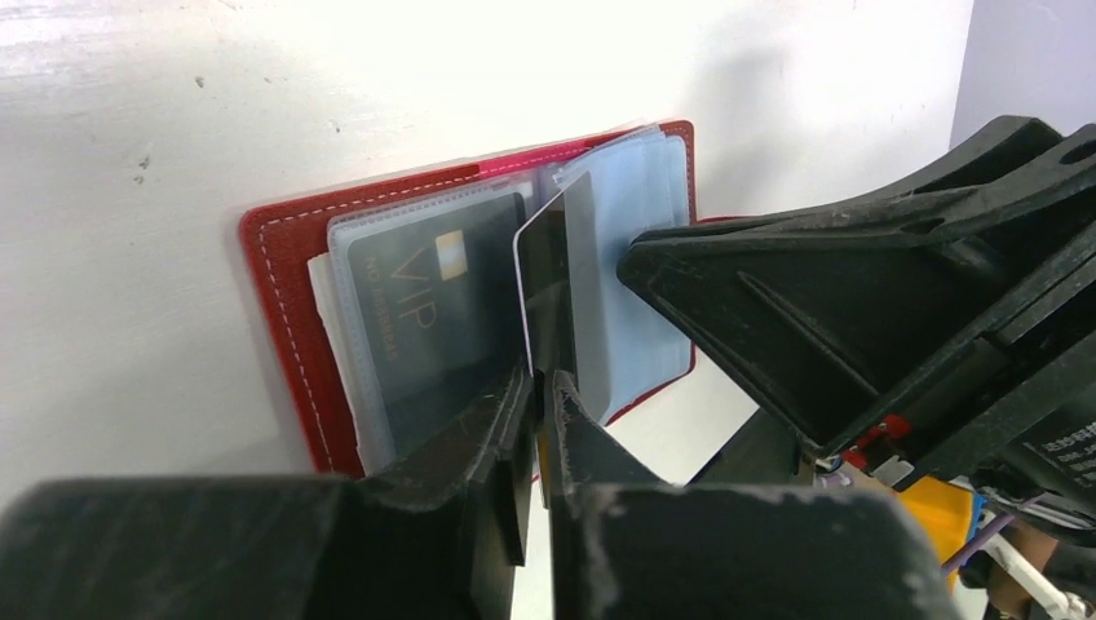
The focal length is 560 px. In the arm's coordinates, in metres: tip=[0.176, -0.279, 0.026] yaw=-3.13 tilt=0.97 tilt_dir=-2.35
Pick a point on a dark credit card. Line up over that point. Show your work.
Dark credit card: pixel (546, 271)
Spot straight below the gripper: (537, 378)
Error right in the image: about 0.009 m
Error up in the image: about 0.027 m
Image right, in the arm's axes = (cos(yaw), sin(yaw)) = (cos(-3.13), sin(-3.13)) = (-1.000, -0.012)
Image up, in the arm's axes = (-sin(yaw), cos(yaw)) = (0.012, -1.000)
Move = error right * image right + error up * image up = 0.009 * (-1.000, -0.012) + 0.027 * (0.012, -1.000) = (-0.009, -0.027) m
Goal = tip + move = (0.176, -0.279) + (-0.009, -0.027) = (0.167, -0.306) m
Length of the move = sqrt((-0.009)^2 + (-0.027)^2) = 0.028 m
Lined up before the move (within 0.02 m)? 0.028 >= 0.02, so no
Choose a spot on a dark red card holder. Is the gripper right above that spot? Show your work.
Dark red card holder: pixel (278, 297)
Spot straight below the gripper: (537, 378)
Error right in the image: about -0.058 m
Error up in the image: about 0.029 m
Image right, in the arm's axes = (cos(yaw), sin(yaw)) = (cos(-3.13), sin(-3.13)) = (-1.000, -0.012)
Image up, in the arm's axes = (-sin(yaw), cos(yaw)) = (0.012, -1.000)
Move = error right * image right + error up * image up = -0.058 * (-1.000, -0.012) + 0.029 * (0.012, -1.000) = (0.058, -0.028) m
Goal = tip + move = (0.176, -0.279) + (0.058, -0.028) = (0.234, -0.307) m
Length of the move = sqrt(0.058^2 + (-0.028)^2) = 0.064 m
Lined up (within 0.02 m)? 0.064 >= 0.02, so no
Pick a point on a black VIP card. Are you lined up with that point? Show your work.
Black VIP card: pixel (432, 311)
Spot straight below the gripper: (537, 378)
Error right in the image: about -0.024 m
Error up in the image: about 0.020 m
Image right, in the arm's axes = (cos(yaw), sin(yaw)) = (cos(-3.13), sin(-3.13)) = (-1.000, -0.012)
Image up, in the arm's axes = (-sin(yaw), cos(yaw)) = (0.012, -1.000)
Move = error right * image right + error up * image up = -0.024 * (-1.000, -0.012) + 0.020 * (0.012, -1.000) = (0.024, -0.020) m
Goal = tip + move = (0.176, -0.279) + (0.024, -0.020) = (0.200, -0.299) m
Length of the move = sqrt(0.024^2 + (-0.020)^2) = 0.031 m
Lined up (within 0.02 m)? 0.031 >= 0.02, so no
